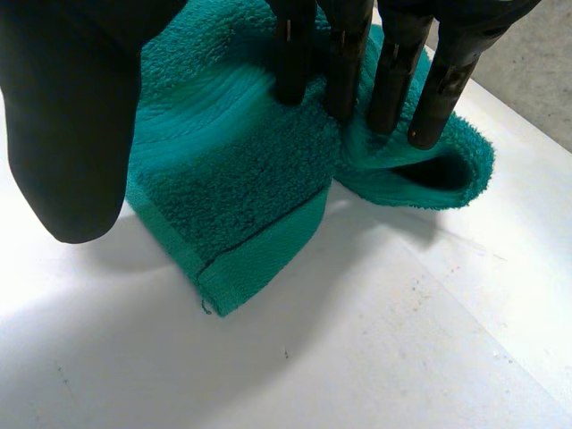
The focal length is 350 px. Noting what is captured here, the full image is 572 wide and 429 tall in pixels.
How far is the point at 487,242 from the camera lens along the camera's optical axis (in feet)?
0.754

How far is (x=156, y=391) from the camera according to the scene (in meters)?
0.107

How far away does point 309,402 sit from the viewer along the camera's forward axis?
11.6 cm

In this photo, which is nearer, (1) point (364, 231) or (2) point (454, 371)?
(2) point (454, 371)

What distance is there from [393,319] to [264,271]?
0.061 metres

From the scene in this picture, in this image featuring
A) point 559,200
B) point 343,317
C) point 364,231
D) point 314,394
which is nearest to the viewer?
point 314,394

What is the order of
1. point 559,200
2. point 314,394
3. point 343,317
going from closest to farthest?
point 314,394 < point 343,317 < point 559,200

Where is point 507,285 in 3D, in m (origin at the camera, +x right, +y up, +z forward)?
(0.133, -0.044, 0.207)

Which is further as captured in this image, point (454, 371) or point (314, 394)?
point (454, 371)

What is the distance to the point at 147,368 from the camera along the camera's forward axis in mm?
111

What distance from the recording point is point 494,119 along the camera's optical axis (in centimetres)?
48.1

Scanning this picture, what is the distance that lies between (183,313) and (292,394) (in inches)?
1.84

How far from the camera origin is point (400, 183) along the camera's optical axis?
198mm

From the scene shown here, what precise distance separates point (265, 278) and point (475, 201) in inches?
7.80

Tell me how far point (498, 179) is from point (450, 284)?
0.186m

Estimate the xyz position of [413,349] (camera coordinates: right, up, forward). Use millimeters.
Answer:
(55, -57, 146)

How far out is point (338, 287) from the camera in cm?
15.3

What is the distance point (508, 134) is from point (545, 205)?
0.165 meters

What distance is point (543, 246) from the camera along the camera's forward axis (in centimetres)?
26.4

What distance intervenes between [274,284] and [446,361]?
8.1 centimetres

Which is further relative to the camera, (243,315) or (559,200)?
(559,200)

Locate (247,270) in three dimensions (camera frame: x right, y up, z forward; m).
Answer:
(-0.015, -0.024, 0.143)

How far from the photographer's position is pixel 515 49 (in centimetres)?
56.9
